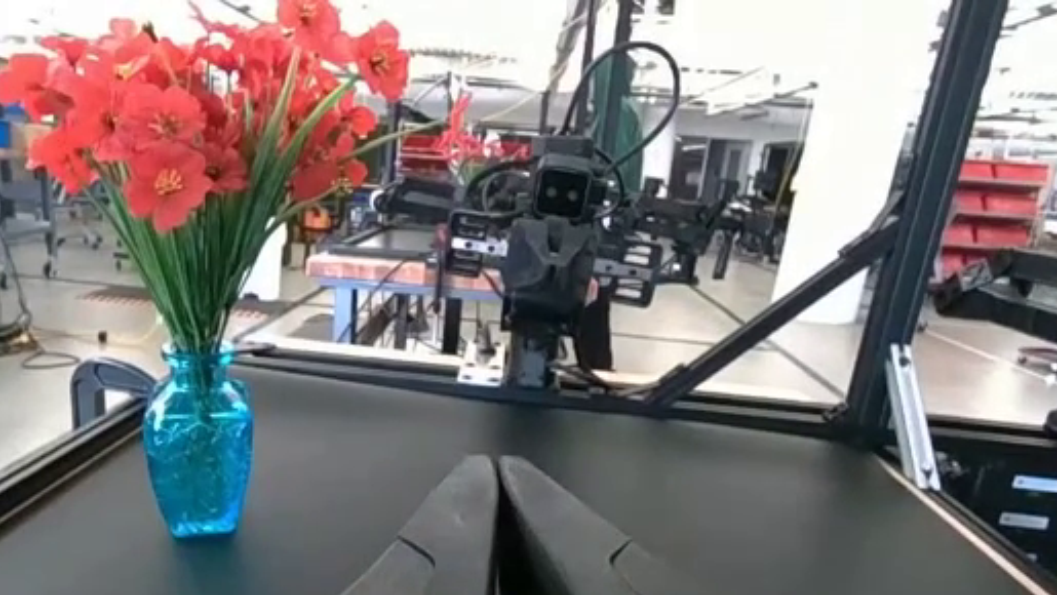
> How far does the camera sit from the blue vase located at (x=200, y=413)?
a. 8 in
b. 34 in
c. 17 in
c
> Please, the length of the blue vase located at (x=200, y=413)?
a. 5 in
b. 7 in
a
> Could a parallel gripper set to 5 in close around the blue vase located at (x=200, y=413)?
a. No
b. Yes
b
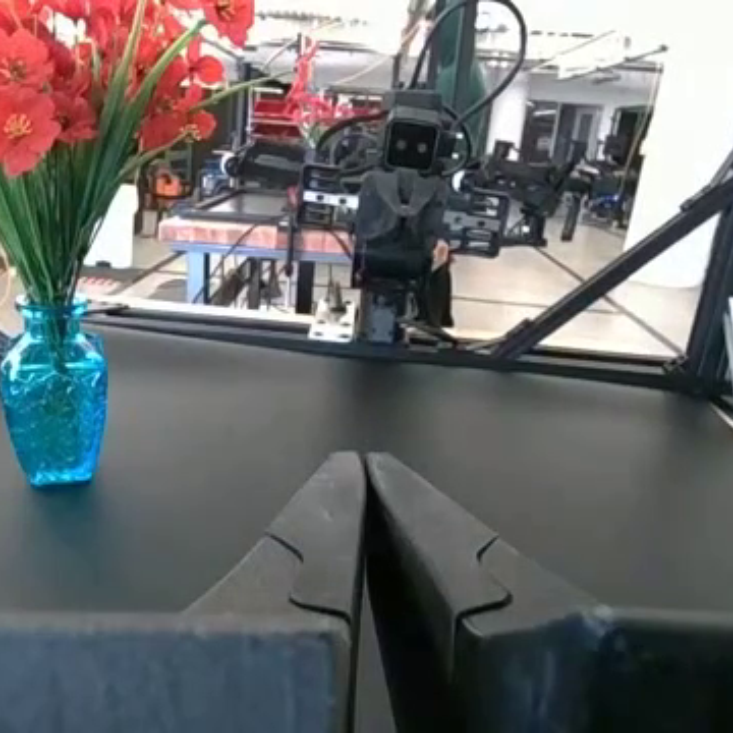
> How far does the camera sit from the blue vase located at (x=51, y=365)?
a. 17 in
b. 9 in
a
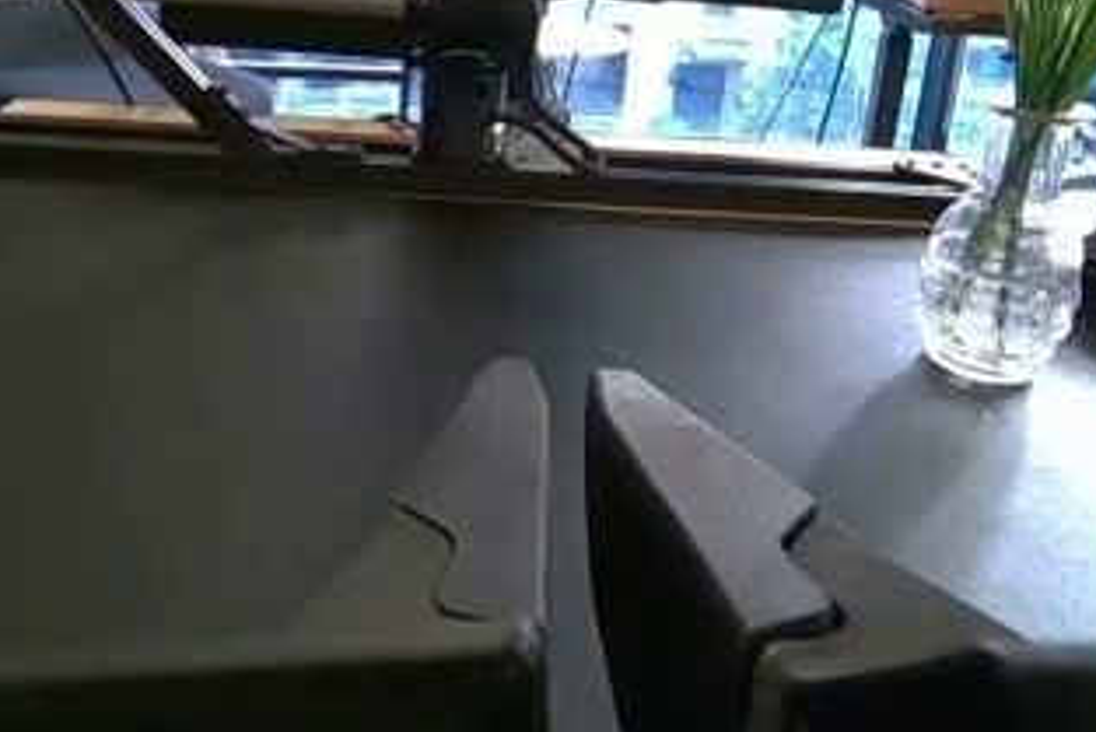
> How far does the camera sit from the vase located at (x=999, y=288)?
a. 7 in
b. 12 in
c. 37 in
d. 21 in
d
